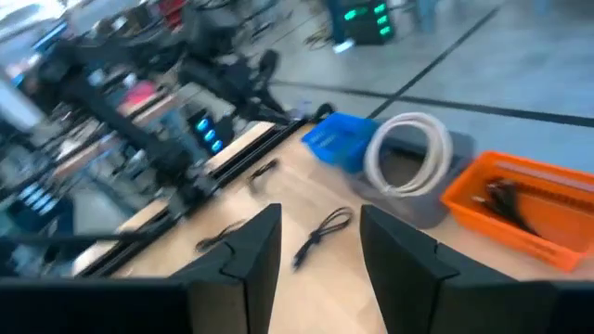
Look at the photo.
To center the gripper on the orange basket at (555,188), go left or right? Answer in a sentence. Relative to the gripper, the orange basket is on the right.
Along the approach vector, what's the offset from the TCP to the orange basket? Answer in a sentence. In the gripper's forward direction, the gap from the tips to the orange basket measures 24.9 cm.
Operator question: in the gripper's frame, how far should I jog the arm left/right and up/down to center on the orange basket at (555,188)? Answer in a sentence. The alignment correction needed for the orange basket at (555,188) in the gripper's frame is 31.9 cm right and 10.5 cm down.
